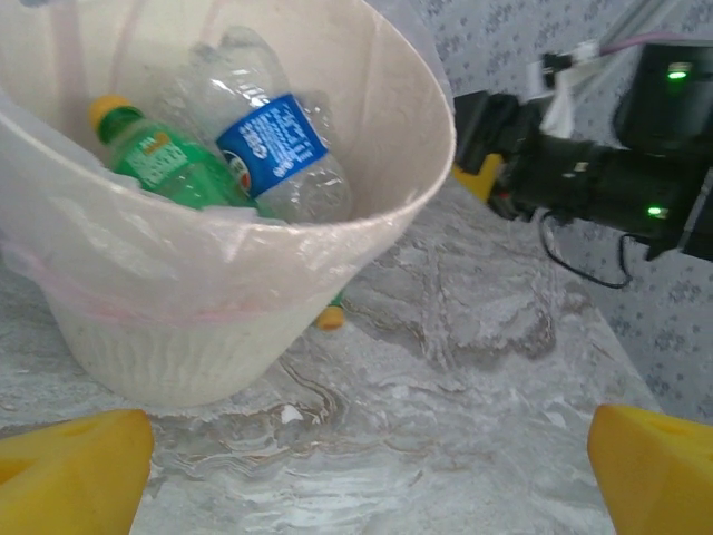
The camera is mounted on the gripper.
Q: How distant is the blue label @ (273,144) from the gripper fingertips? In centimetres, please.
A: 19.1 centimetres
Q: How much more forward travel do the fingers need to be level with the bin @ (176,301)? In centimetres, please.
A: 8.7 centimetres
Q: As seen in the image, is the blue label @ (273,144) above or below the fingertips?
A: above
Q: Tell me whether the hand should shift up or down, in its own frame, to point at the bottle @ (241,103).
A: up
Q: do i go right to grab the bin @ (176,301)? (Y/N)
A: N
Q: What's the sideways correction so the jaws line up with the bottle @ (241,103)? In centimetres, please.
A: 7.1 centimetres left
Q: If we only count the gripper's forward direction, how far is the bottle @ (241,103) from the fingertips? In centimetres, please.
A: 19.1 centimetres
